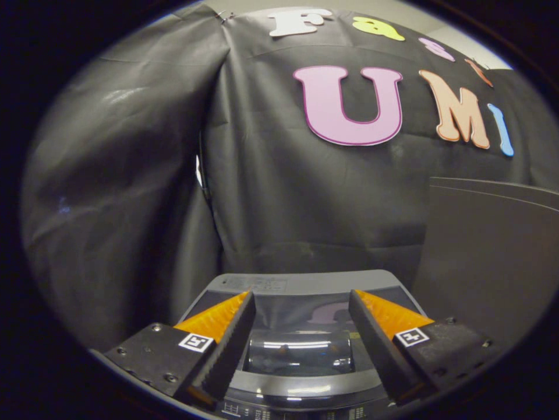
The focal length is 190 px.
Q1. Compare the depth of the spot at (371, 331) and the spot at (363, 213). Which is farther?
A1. the spot at (363, 213)

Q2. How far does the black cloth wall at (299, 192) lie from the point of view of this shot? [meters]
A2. approximately 0.534 m

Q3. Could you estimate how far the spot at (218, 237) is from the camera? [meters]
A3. approximately 0.567 m

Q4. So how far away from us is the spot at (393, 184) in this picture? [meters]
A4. approximately 0.468 m

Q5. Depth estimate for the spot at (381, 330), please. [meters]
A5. approximately 0.070 m

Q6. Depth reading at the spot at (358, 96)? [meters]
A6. approximately 0.441 m

